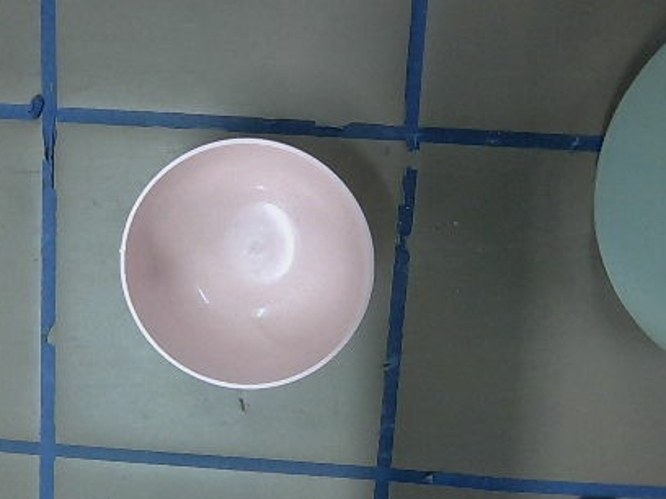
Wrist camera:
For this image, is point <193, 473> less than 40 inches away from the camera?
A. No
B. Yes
B

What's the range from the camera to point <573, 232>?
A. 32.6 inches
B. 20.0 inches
B

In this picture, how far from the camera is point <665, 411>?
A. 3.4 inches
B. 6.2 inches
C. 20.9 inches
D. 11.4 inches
C

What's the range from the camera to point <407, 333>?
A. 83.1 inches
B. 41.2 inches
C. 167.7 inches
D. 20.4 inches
D

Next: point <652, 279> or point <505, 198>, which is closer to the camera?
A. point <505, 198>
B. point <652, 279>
B

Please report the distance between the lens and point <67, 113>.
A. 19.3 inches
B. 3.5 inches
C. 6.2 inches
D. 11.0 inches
A

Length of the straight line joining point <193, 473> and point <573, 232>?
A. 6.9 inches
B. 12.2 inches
B

